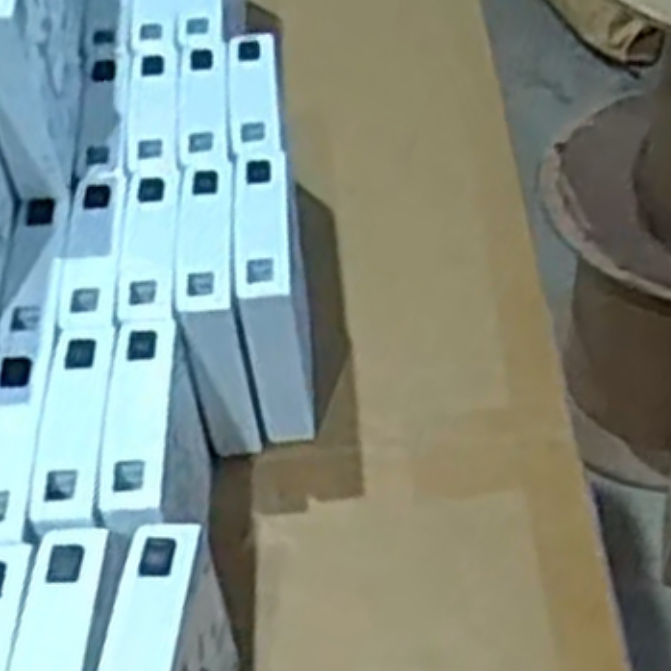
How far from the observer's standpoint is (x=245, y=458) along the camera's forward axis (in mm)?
538

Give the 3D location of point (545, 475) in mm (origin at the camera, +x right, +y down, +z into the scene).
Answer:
(85, 57, 516)

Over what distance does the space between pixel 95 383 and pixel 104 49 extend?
20.2 centimetres

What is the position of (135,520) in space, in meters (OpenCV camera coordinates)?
(-0.063, 0.059, 0.419)

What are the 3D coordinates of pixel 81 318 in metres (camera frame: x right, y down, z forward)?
(-0.091, -0.006, 0.480)

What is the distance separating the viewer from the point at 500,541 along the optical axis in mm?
498

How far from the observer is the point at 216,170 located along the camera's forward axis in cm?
53.3

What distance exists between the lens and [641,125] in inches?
52.74

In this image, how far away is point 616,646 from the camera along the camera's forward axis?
465mm

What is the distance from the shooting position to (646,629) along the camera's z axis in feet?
4.240

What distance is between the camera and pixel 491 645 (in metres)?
0.472

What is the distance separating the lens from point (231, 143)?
543mm

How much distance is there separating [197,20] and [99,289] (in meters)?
0.176

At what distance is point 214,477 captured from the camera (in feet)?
1.720

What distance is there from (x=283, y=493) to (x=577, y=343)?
1013 millimetres

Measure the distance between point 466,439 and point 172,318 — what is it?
0.131 metres

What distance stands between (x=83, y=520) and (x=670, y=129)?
897mm

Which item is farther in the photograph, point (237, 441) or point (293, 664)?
point (237, 441)

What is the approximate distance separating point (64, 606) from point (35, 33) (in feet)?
0.756
